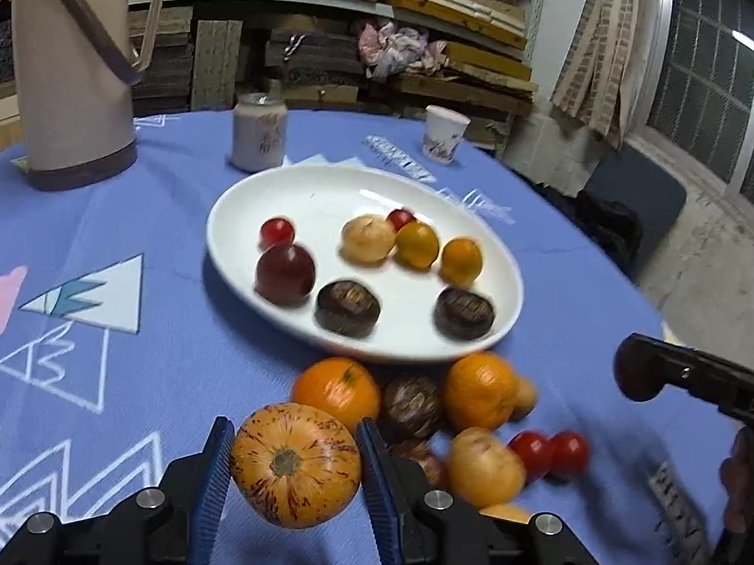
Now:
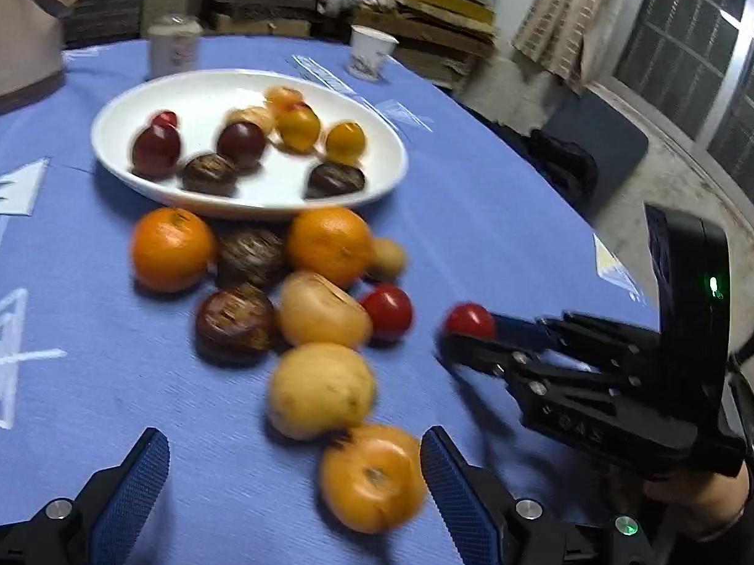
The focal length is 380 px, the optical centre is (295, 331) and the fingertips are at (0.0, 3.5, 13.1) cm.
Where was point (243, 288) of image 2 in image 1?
[416, 448]
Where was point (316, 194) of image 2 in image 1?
[451, 326]
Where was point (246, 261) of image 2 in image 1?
[410, 416]
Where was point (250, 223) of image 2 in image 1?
[405, 369]
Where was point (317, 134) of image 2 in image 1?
[436, 252]
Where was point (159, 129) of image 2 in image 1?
[291, 251]
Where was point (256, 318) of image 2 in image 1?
[434, 479]
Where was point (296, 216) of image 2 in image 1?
[453, 365]
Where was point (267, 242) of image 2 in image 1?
[426, 392]
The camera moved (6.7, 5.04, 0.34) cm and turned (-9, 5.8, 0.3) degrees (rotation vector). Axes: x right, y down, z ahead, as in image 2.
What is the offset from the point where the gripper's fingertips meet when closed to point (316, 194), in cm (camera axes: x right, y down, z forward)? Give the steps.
Match in image 1: (451, 326)
Lens distortion: too large to triangulate
Estimated depth ~ 24.6 cm
Right of the camera ~ 1.4 cm
Down from the camera ~ -9.3 cm
From the fingertips = (right, down, depth) - fingertips = (1.4, -9.3, 24.6) - (0.0, 3.5, 13.1) = (1.4, -12.8, 11.5) cm
Is that point where the fingertips would close? no
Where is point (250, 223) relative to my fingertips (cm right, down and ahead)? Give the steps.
Match in image 1: (405, 369)
Lens distortion: small
With the camera's turn undone = (405, 369) rotated by (9, -5.8, -0.3) degrees = (364, 308)
Disparity in x = 364 - 250 = 114 px
Pixels from centre = 364 - 295 = 69 px
Depth = (focal length * move right - pixels from centre * move ahead) / disparity = (380 * 6.7 - 69 * 0.34) / 114 = (2546 - 23.46) / 114 = 2522.54 / 114 = 22.1 cm
Right of the camera ~ -2.7 cm
Down from the camera ~ -6.5 cm
From the fingertips = (right, down, depth) - fingertips = (-2.7, -6.5, 22.1) - (0.0, 3.5, 13.1) = (-2.7, -10.0, 9.0) cm
Is that point where the fingertips would close? no
